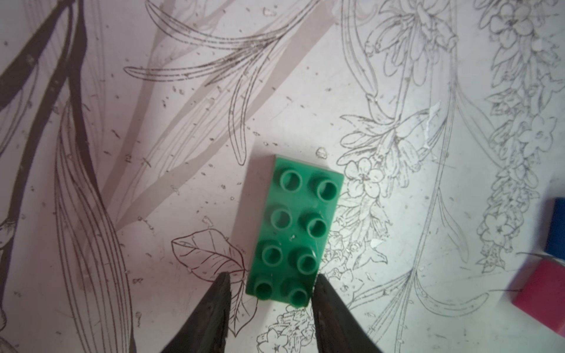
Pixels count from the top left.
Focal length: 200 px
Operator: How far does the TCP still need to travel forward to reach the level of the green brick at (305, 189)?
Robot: 14 millimetres
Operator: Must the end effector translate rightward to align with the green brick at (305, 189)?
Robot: Yes
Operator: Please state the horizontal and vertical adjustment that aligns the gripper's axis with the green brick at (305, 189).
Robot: 14 millimetres right, 42 millimetres up
